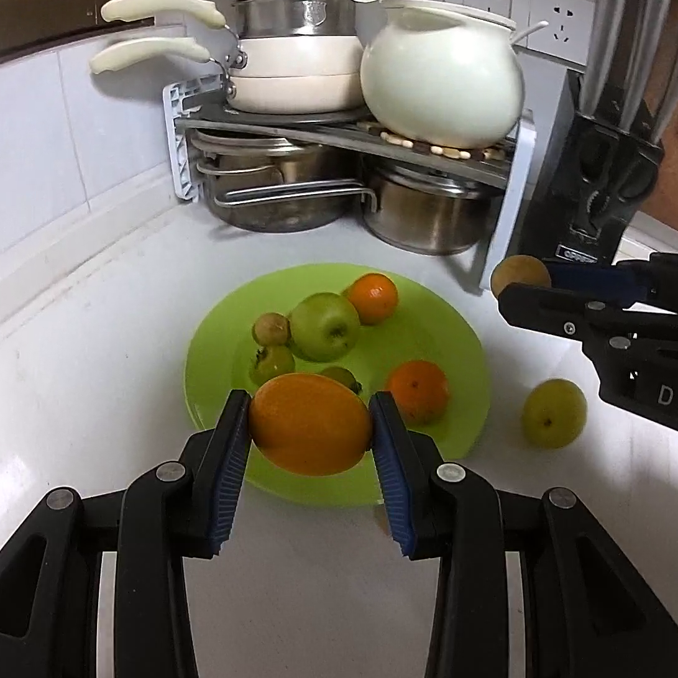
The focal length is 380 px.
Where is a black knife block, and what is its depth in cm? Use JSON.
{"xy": [600, 192], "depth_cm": 24.2}
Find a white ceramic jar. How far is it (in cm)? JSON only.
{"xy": [442, 74], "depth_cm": 24.8}
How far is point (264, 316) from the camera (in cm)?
29.0
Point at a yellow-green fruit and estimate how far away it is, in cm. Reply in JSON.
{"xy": [553, 411], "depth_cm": 20.8}
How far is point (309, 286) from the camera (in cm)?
34.0
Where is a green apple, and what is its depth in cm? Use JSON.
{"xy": [324, 327], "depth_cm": 26.1}
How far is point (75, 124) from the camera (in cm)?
32.7
